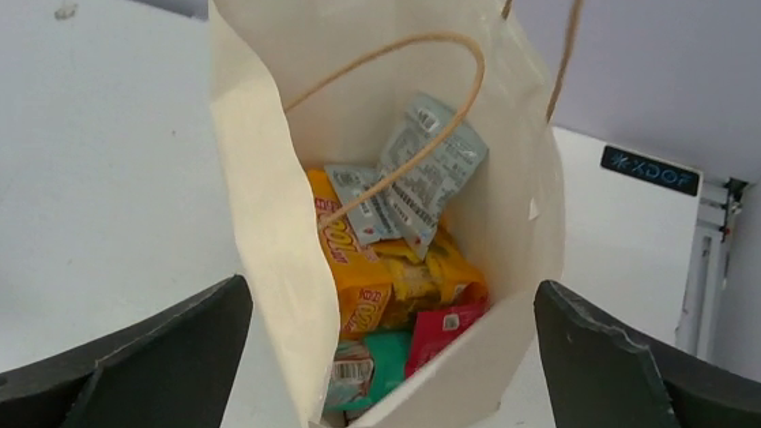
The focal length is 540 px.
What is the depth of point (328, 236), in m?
0.41
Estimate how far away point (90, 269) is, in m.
0.55
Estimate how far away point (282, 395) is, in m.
0.49
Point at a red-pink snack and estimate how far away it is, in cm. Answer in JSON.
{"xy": [439, 327], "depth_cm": 42.1}
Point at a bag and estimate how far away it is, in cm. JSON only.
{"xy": [287, 26], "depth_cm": 32.6}
